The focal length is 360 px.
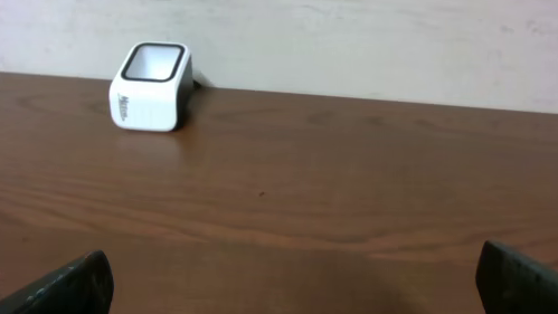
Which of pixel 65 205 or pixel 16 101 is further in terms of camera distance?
pixel 16 101

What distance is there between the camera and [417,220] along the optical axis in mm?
356

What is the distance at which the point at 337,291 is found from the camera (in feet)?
0.936

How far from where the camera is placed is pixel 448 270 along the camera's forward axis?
0.998ft

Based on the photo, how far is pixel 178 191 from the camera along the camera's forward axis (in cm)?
38.2

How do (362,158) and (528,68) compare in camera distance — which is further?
(528,68)

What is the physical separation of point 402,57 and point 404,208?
11.17 inches

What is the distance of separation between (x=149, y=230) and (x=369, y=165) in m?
0.253

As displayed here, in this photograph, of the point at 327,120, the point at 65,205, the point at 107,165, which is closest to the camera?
the point at 65,205

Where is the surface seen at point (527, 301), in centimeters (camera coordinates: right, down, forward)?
(5.3, 3.1, 7.6)

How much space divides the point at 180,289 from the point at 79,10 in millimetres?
496

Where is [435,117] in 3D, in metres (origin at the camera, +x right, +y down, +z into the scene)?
(0.239, -0.060, 0.546)

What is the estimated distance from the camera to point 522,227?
1.152ft

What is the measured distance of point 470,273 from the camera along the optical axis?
0.304 m

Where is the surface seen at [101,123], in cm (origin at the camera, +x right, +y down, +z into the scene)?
(-24.1, -4.6, 49.6)

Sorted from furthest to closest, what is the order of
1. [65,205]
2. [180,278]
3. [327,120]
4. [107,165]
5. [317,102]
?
[317,102] → [327,120] → [107,165] → [65,205] → [180,278]

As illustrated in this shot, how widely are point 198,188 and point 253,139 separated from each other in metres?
0.117

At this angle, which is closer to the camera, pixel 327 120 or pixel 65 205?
pixel 65 205

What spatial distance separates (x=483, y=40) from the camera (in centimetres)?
52.7

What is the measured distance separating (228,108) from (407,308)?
37.4 cm

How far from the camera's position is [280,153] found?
0.448 metres

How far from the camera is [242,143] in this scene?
46.5 cm

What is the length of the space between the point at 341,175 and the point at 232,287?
18.5 cm
